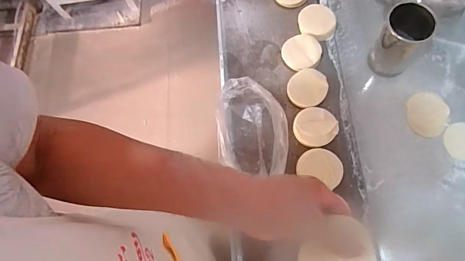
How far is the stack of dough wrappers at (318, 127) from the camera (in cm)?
68.0
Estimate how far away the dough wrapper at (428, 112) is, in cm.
70.4
